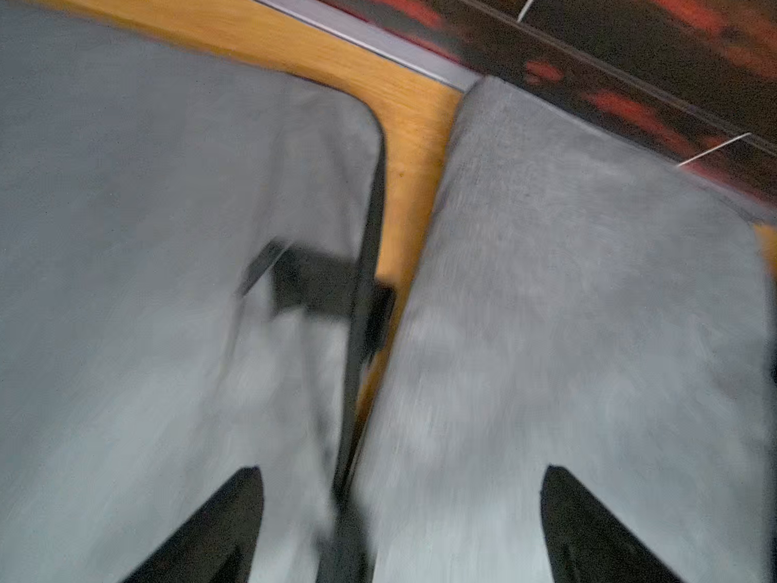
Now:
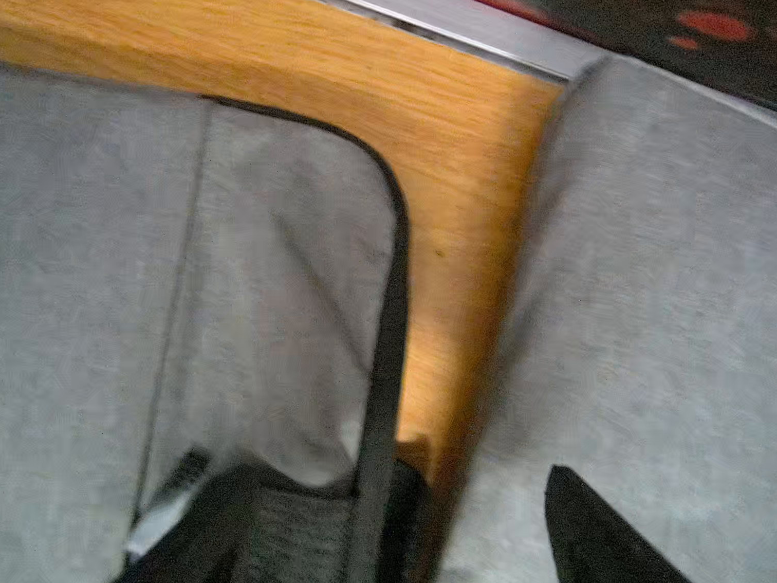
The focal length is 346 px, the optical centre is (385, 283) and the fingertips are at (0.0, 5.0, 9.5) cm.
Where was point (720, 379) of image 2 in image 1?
[540, 228]
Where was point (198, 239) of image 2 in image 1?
[283, 136]
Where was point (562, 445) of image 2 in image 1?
[459, 251]
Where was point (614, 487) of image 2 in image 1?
[488, 272]
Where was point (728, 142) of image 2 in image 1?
[541, 119]
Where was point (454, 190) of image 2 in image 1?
[408, 142]
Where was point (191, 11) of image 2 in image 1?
[263, 33]
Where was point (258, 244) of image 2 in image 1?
[312, 142]
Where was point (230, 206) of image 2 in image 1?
[299, 122]
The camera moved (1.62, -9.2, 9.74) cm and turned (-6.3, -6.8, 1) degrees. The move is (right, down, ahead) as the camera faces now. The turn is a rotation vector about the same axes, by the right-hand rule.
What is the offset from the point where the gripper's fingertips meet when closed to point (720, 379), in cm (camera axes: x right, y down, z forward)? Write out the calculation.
Same point in image 1: (540, 228)
Lens distortion: small
Without the rotation = (540, 228) rotated by (6.3, 6.8, -1) degrees = (596, 180)
Parallax in y = 180 - 379 = -199 px
Pixels from centre = 180 - 283 = -103 px
Depth = (focal length * move down - pixels from centre * move ahead) / parallax = (346 * (-9.2) - (-103) * 9.74) / (-199) = (-3183.2 - (-1003.22)) / (-199) = -2179.98 / (-199) = 11.0 cm
Right of the camera ≈ 10.7 cm
Down from the camera ≈ 2.9 cm
Offset = (right, down, depth) - fingertips = (10.7, 2.9, 11.0) - (0.0, 5.0, 9.5) = (10.7, -2.1, 1.5) cm
If I closed now, would that point be between the fingertips? no
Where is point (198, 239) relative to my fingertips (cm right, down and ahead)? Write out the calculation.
Same point in image 1: (283, 136)
Lens distortion: small, but non-square pixels can throw off triangulation
Depth by eye ≈ 11.2 cm
Right of the camera = (x - centre x) * depth / focal length = (198 - 385) * 11.2 / 346 = -6.1 cm
Down from the camera = (y - centre y) * depth / focal length = (239 - 283) * 11.2 / 346 = -1.4 cm
Offset = (right, down, depth) - fingertips = (-6.1, -1.4, 11.2) - (0.0, 5.0, 9.5) = (-6.1, -6.4, 1.7) cm
If I closed now, would that point be between the fingertips? no
